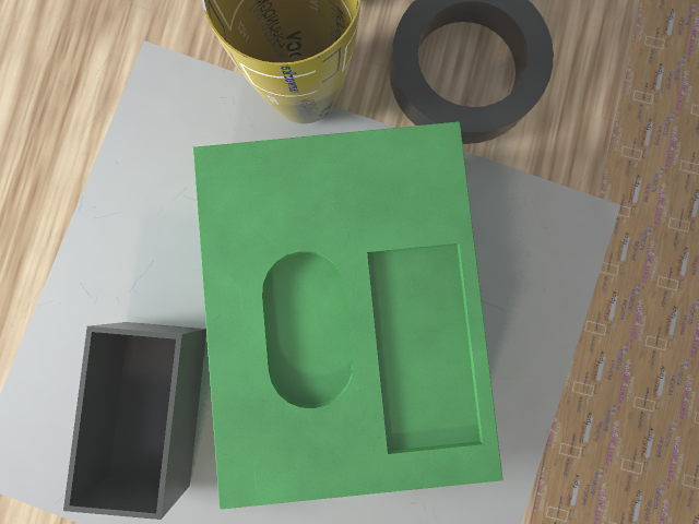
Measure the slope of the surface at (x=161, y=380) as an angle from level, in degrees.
0°

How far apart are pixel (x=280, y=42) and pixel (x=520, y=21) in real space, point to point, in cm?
16.7 centimeters

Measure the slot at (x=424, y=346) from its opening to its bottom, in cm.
0.6 centimeters

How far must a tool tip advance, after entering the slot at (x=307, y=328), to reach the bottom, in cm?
1.0 centimeters

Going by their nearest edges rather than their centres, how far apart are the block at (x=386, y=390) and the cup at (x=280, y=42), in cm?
2.3 centimeters

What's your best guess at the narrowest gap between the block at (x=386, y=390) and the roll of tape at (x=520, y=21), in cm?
1.4 centimeters

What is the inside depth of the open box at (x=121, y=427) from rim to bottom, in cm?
4.6 centimeters

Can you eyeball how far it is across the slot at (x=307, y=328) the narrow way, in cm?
4.7 centimeters

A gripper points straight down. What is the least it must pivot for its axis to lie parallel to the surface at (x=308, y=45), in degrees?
11°

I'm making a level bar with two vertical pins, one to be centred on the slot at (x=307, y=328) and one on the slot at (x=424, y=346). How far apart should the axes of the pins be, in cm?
6.6 centimeters

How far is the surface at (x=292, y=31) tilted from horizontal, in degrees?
80°

